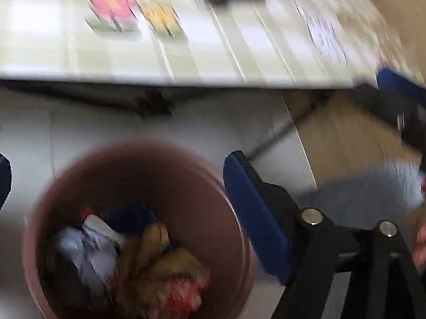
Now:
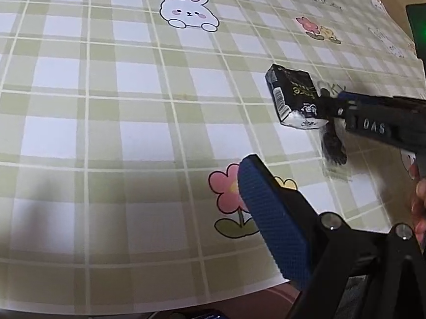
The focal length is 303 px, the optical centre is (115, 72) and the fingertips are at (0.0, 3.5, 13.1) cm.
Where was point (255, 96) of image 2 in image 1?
out of view
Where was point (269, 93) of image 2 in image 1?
out of view
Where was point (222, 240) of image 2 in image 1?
[93, 32]
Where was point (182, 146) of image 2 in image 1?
out of view
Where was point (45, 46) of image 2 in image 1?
out of view
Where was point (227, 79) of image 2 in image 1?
out of view
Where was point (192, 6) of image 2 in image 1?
out of view
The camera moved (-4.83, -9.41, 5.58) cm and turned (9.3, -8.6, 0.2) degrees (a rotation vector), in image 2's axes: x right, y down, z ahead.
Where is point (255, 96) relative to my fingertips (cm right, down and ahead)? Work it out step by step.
Same point in image 1: out of view, so can't triangulate
Estimated depth ≈ 25.2 cm
Right of the camera ≈ 12.7 cm
Down from the camera ≈ 2.2 cm
Offset = (right, down, depth) − fingertips = (12.7, 2.2, 25.2) − (0.0, 3.5, 13.1) = (12.7, -1.3, 12.1) cm
Would the fingertips close on that exact spot? no
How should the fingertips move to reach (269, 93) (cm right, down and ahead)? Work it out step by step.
Same point in image 1: out of view, so can't triangulate
Estimated depth ≈ 25.7 cm
Right of the camera ≈ 14.4 cm
Down from the camera ≈ 2.0 cm
Offset = (right, down, depth) − fingertips = (14.4, 2.0, 25.7) − (0.0, 3.5, 13.1) = (14.4, -1.5, 12.6) cm
Would the fingertips close on that exact spot? no
